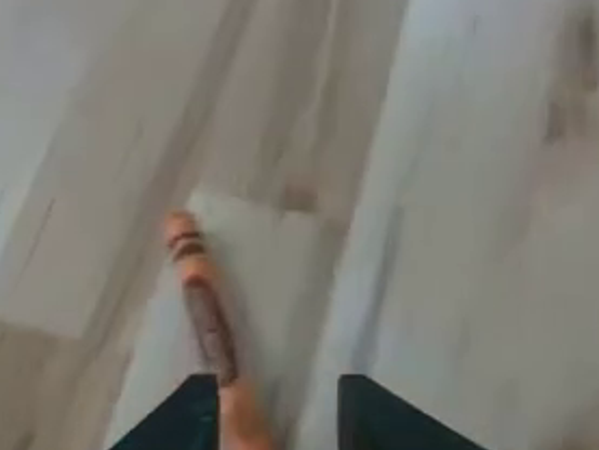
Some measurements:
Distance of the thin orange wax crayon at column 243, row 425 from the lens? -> 15.8 centimeters
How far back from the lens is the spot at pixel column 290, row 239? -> 18.6 centimeters
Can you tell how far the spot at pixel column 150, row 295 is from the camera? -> 17.8 centimeters
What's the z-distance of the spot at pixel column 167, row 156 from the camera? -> 19.6 centimeters
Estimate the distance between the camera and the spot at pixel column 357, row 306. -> 17.9 centimeters
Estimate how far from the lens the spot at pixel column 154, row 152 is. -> 19.7 centimeters
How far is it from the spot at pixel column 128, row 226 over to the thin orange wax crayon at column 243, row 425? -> 6.3 centimeters
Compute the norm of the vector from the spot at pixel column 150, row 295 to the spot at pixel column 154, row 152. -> 4.3 centimeters
